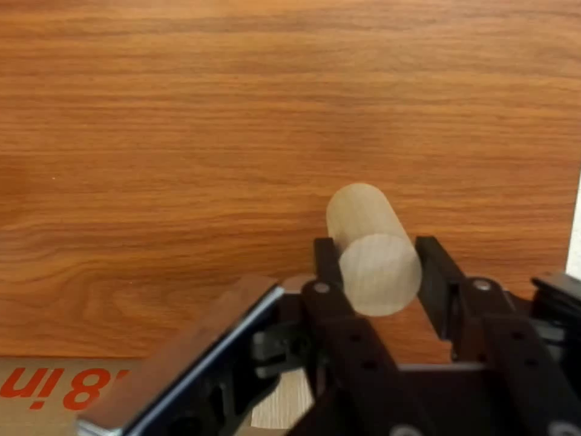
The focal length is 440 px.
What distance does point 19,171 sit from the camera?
0.260 m

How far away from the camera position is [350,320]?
0.102 metres

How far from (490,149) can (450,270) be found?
0.440ft

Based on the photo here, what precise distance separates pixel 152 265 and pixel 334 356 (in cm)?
20.2

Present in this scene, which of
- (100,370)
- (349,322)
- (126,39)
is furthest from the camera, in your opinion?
(100,370)

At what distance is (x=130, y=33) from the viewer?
0.239m

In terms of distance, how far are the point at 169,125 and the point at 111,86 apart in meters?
0.037

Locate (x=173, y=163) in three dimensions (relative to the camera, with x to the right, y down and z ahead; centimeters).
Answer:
(-6.6, -3.1, 25.5)

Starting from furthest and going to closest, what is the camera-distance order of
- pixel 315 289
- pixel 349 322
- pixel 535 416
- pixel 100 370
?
pixel 100 370 → pixel 315 289 → pixel 349 322 → pixel 535 416

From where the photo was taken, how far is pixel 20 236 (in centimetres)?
26.9

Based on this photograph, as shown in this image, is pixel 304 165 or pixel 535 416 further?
pixel 304 165

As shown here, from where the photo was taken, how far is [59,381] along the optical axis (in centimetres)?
26.8

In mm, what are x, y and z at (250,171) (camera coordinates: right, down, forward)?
(-22, -26, 254)

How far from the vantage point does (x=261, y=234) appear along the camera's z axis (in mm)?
262

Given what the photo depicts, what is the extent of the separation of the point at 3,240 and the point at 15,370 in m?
0.080

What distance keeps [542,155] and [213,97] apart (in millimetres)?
185

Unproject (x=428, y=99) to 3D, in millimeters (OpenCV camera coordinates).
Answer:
(75, -65, 239)

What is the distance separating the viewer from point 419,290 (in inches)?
6.43

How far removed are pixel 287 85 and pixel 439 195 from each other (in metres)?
0.106

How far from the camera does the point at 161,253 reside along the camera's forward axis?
268 millimetres

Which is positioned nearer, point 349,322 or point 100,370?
point 349,322

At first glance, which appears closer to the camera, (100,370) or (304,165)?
(304,165)

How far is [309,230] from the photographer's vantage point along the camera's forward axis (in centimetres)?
26.0
